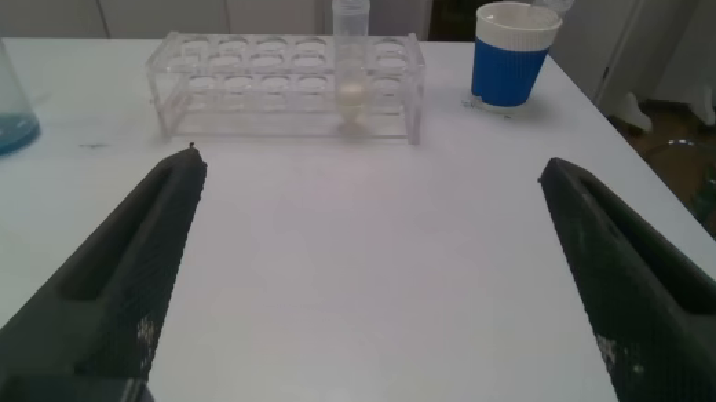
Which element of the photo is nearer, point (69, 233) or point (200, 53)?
point (69, 233)

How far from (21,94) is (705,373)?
48.4 cm

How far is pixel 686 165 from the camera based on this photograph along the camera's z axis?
1.55 m

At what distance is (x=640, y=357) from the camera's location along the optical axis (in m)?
0.08

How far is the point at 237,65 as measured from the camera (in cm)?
38.4

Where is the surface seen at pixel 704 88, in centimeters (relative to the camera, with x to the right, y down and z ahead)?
(137.0, -44.5, 181.1)

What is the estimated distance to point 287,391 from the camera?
0.24 meters

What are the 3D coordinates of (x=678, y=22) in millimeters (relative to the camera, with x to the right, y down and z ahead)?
(1138, -635, 1616)

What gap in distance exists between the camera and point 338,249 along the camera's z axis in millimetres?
313

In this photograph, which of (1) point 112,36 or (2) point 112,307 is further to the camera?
(1) point 112,36

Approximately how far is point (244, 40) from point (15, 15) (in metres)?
1.22

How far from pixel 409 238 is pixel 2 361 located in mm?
275

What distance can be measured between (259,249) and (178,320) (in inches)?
2.77

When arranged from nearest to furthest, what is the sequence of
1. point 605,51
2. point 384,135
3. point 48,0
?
point 384,135
point 48,0
point 605,51

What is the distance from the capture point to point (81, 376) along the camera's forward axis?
63 millimetres

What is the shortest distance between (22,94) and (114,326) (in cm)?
41.9

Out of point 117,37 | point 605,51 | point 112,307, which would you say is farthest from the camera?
point 605,51

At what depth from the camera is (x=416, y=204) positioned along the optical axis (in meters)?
0.35

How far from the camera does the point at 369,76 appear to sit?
0.39m

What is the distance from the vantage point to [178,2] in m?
1.29

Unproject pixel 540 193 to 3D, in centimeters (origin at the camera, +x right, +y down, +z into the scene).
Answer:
(14.7, -0.6, 36.8)

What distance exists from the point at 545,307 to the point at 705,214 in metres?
1.06

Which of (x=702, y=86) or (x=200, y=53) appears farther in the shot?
(x=702, y=86)
